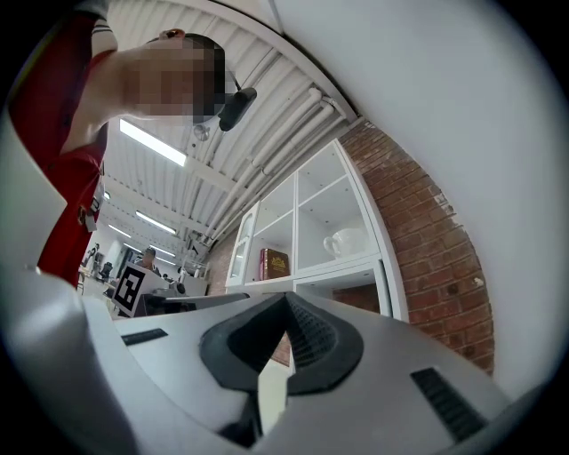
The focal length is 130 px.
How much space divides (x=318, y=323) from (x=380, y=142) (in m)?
1.15

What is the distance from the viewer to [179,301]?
4.69 inches

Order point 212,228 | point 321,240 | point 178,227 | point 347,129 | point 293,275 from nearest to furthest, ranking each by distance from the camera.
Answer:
point 293,275 < point 321,240 < point 347,129 < point 212,228 < point 178,227

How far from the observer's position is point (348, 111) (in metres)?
1.04

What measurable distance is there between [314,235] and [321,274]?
0.26 meters

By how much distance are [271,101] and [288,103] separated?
19.2 cm

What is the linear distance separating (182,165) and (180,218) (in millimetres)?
2295

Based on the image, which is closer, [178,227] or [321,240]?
[321,240]

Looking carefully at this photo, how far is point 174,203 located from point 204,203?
917 millimetres

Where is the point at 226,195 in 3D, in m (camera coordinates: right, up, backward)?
(-1.154, 0.603, -2.462)

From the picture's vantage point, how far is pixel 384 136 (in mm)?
734

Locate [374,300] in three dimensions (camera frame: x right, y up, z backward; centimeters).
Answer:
(36.3, -30.5, -44.5)

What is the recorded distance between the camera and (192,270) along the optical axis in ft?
9.42

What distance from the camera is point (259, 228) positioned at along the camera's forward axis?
3.192 feet

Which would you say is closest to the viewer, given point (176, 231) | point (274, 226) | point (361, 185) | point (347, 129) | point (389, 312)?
point (389, 312)

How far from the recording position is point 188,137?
1477 millimetres

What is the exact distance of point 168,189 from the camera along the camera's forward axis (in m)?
2.36

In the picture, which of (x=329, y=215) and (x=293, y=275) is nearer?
(x=293, y=275)

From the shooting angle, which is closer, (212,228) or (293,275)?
(293,275)

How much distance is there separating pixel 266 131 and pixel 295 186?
4.140 ft

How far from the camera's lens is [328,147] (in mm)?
653

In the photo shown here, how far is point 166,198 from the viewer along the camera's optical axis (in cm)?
259.6

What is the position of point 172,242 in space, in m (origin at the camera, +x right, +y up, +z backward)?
(-4.670, -0.672, -4.547)
